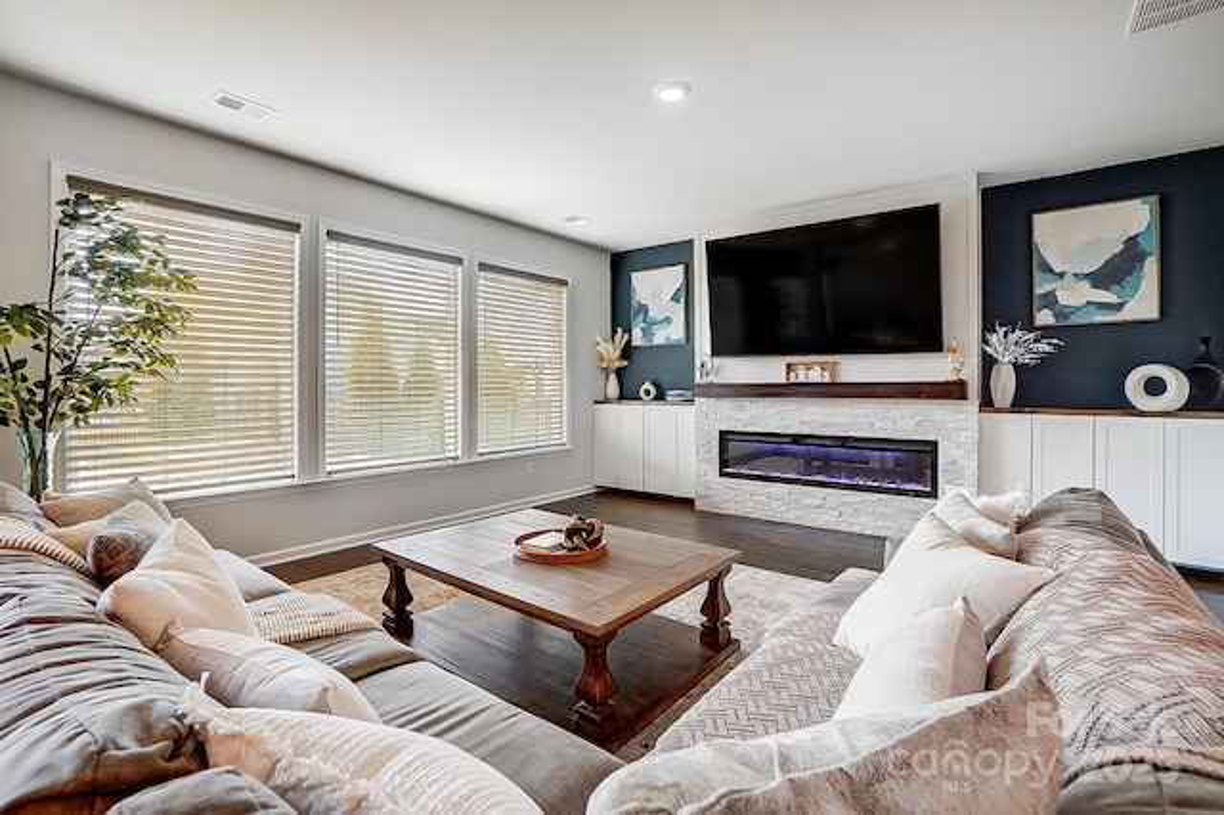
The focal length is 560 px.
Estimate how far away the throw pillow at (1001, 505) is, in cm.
181.4
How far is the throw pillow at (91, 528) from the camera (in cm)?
166.8
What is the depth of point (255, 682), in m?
0.90
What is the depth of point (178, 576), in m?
1.18
